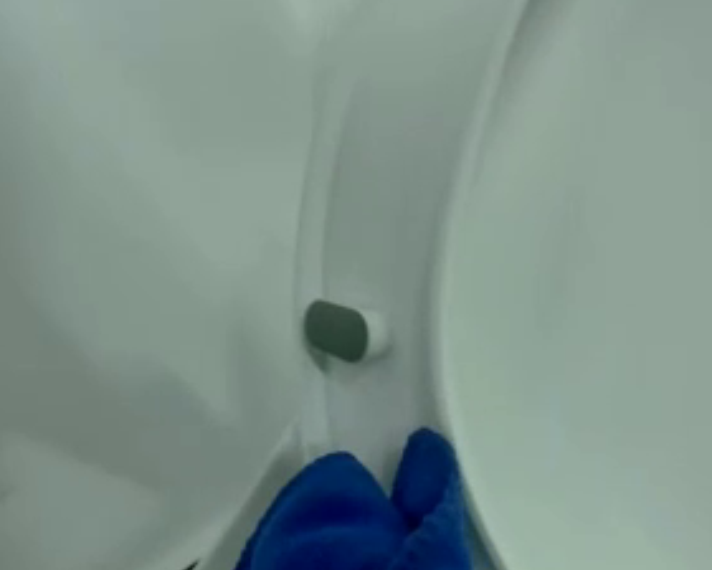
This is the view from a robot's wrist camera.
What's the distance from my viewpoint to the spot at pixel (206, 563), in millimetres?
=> 157 millimetres
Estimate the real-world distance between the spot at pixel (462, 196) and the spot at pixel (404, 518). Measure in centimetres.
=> 10 centimetres
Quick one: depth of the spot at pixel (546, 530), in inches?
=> 4 inches
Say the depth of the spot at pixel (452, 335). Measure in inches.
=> 5 inches
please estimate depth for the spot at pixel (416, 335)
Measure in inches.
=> 5 inches
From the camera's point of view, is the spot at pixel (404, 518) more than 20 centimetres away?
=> no
